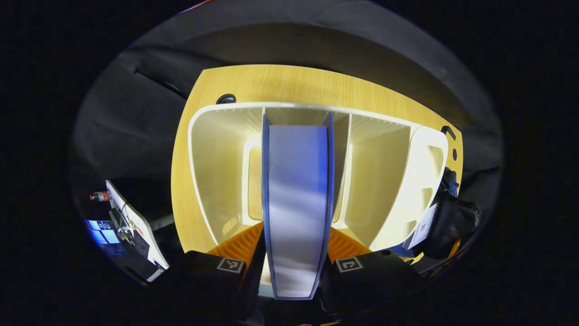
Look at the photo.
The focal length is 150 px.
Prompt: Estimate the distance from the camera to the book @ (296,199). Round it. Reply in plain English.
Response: In this image, the depth of the book @ (296,199) is roughly 9 cm.

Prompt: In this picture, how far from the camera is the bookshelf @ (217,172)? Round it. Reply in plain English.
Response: The distance between the camera and the bookshelf @ (217,172) comes out to 19 cm.

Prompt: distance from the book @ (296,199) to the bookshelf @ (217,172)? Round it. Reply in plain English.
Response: From the book @ (296,199) to the bookshelf @ (217,172) it is 15 cm.

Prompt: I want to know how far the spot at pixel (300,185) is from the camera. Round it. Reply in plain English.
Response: Along the camera's viewing axis, the spot at pixel (300,185) is 9 cm out.

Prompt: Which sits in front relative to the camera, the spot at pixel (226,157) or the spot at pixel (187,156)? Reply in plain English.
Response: For the spot at pixel (226,157) versus the spot at pixel (187,156), closer to the camera is the spot at pixel (226,157).

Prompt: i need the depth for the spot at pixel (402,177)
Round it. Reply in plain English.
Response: The distance between the lens and the spot at pixel (402,177) is 13 cm.

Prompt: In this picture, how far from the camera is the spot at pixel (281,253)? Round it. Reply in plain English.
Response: In this image, the depth of the spot at pixel (281,253) is roughly 9 cm.

